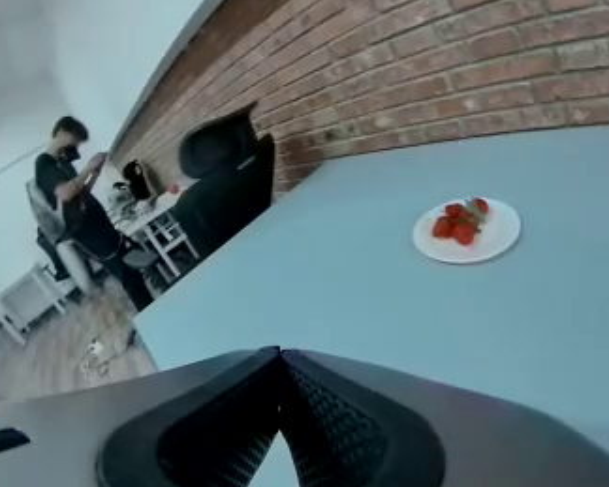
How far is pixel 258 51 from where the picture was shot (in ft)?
2.797

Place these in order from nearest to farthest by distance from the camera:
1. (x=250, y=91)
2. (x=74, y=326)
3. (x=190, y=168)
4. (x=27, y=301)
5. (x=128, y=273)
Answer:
(x=190, y=168), (x=250, y=91), (x=128, y=273), (x=74, y=326), (x=27, y=301)

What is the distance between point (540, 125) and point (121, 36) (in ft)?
5.792

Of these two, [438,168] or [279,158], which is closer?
[438,168]

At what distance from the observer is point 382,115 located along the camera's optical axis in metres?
0.755

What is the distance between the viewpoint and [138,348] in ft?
5.885

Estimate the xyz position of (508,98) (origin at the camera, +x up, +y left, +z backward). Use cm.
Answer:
(31.2, -47.0, -52.2)

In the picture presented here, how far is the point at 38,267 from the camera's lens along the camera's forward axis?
9.321 ft

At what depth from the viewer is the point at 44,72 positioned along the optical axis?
2530 millimetres

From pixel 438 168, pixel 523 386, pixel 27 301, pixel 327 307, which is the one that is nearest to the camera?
pixel 523 386

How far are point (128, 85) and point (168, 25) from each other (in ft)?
2.389

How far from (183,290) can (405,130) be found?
72.2 centimetres

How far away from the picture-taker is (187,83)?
1.218 meters

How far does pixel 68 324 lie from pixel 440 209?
3.705 metres

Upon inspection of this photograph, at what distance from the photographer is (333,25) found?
64.8 cm

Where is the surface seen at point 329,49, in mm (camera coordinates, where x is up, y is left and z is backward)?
(556, -82, -709)

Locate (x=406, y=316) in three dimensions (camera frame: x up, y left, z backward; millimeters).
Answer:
(-90, -125, -339)

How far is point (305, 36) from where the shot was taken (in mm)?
719

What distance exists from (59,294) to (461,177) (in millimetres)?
4454

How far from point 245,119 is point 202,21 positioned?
1.631 ft

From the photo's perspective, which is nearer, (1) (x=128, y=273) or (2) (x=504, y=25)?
(2) (x=504, y=25)

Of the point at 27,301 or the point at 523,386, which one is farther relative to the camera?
the point at 27,301

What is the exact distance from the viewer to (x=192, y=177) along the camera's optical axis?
2.495 feet
